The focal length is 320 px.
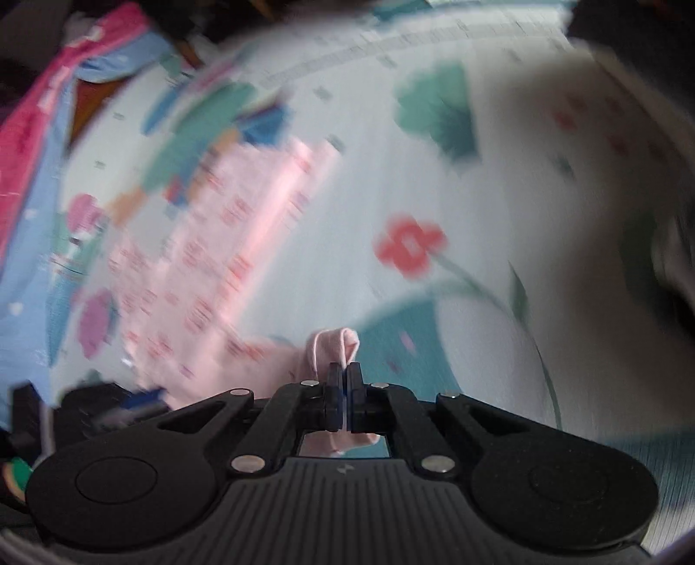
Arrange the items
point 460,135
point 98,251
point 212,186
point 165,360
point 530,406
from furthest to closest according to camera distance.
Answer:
1. point 98,251
2. point 212,186
3. point 165,360
4. point 460,135
5. point 530,406

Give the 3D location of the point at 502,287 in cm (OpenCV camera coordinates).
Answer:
(12.5, -0.5, 22.9)

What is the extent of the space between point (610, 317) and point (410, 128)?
0.930ft

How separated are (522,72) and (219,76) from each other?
0.810 metres

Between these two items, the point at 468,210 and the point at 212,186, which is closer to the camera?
the point at 468,210

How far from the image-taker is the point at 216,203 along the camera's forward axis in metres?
0.433

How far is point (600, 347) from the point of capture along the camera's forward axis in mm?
177

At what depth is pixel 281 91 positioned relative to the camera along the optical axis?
497 millimetres

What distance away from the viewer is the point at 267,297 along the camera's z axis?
12.74 inches

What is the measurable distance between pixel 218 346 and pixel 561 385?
1.066ft

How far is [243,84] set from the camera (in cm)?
60.5

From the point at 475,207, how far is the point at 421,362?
143 mm

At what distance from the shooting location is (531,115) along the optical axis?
0.268 meters

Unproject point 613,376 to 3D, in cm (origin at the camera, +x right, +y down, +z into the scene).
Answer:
(19.6, 6.0, 16.5)

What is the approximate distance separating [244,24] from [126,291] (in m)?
1.231

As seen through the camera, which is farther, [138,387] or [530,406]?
[138,387]

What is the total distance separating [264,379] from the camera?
0.941ft

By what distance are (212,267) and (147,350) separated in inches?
6.19

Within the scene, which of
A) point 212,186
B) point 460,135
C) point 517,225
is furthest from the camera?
point 212,186

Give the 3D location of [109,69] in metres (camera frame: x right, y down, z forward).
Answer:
(-0.736, -0.711, 0.631)

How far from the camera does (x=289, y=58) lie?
561 millimetres

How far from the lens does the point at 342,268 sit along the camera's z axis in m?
0.298

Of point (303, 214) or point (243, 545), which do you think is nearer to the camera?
point (243, 545)
